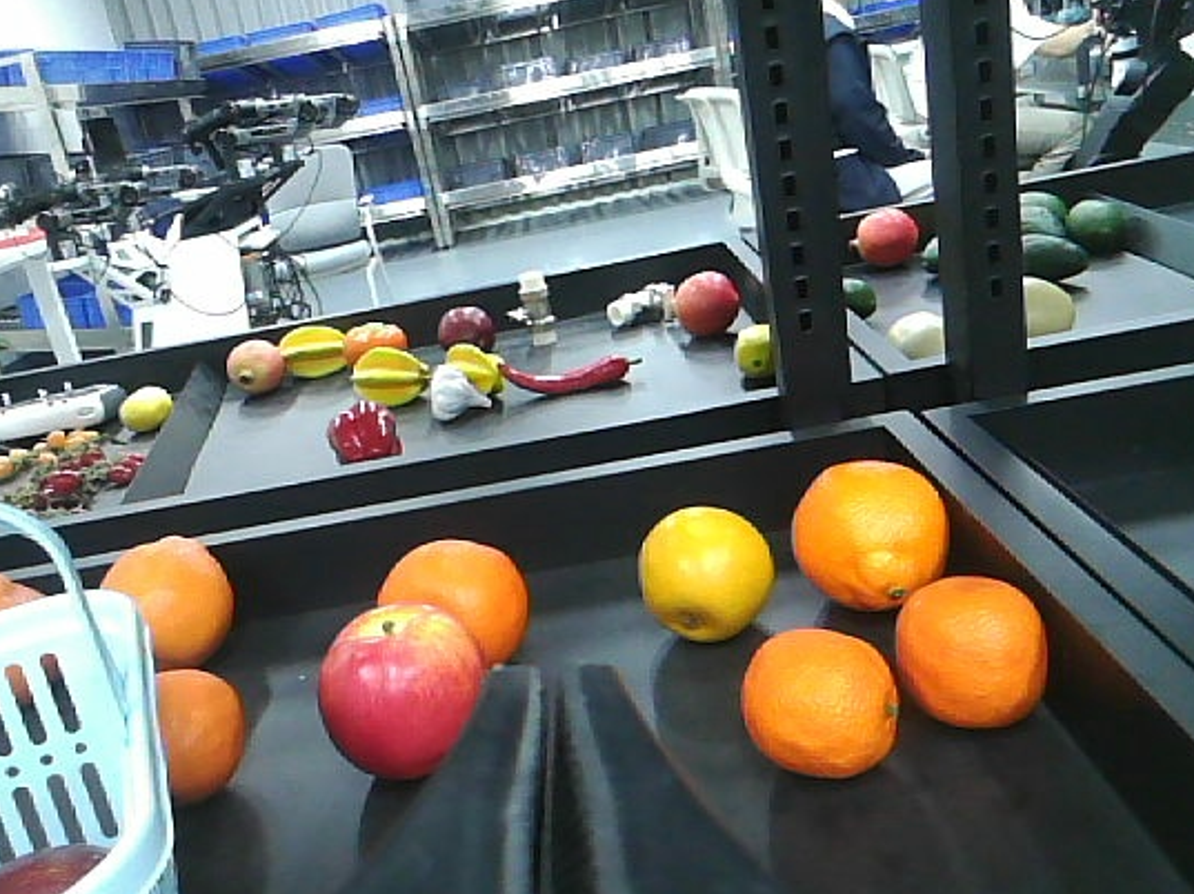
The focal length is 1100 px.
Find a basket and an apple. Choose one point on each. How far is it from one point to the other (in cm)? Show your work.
Basket: pixel (65, 768), depth ≈ 56.8 cm
Apple: pixel (401, 672), depth ≈ 59.6 cm
Offset across the image ≈ 17.3 cm
Depth offset = 59.6 − 56.8 = 2.8 cm
Total distance = √(offset across the image² + depth offset²) = √(17.3² + 2.8²) = 17.5 cm
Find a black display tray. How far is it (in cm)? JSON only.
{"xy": [1043, 875], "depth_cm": 47.0}
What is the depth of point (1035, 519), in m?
0.64
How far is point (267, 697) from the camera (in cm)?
75.3
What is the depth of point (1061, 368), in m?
0.90
